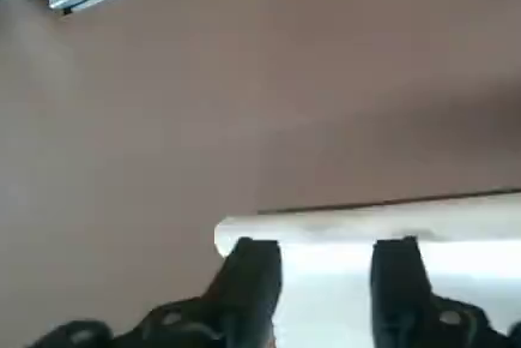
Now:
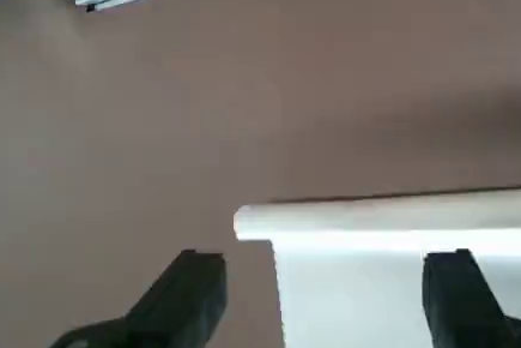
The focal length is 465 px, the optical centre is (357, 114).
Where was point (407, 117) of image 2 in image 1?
[407, 106]
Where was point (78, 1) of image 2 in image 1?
[53, 4]
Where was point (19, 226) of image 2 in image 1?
[6, 249]
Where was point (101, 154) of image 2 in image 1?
[81, 168]
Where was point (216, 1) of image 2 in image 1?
out of view
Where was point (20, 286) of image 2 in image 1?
[9, 314]
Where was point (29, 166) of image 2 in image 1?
[13, 184]
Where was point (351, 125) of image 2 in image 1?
[342, 120]
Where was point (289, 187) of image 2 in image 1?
[276, 197]
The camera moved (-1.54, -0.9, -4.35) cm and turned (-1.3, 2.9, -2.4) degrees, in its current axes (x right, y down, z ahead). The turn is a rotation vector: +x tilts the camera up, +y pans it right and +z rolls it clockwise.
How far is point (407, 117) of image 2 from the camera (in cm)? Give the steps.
In image 1: (407, 106)
Lens distortion: small
Without the rotation = (407, 106) rotated by (1.3, -2.9, 2.4) degrees = (384, 97)
Shift in x = 384 - 407 = -23 px
Pixels from centre = 384 - 357 = 27 px
Depth = (focal length × move right - pixels from centre × move ahead) / shift = (465 × (-1.54) - 27 × (-4.35)) / (-23) = (-716.1 - (-117.45)) / (-23) = -598.65 / (-23) = 26.0 cm
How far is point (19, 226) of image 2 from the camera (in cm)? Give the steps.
In image 1: (6, 249)
Lens distortion: small
Without the rotation = (6, 249) rotated by (1.3, -2.9, 2.4) degrees = (-36, 227)
Shift in x = -36 - 19 = -55 px
Pixels from centre = -36 - 357 = -393 px
Depth = (focal length × move right - pixels from centre × move ahead) / shift = (465 × (-1.54) - (-393) × (-4.35)) / (-55) = (-716.1 - 1709.55) / (-55) = -2425.65 / (-55) = 44.1 cm
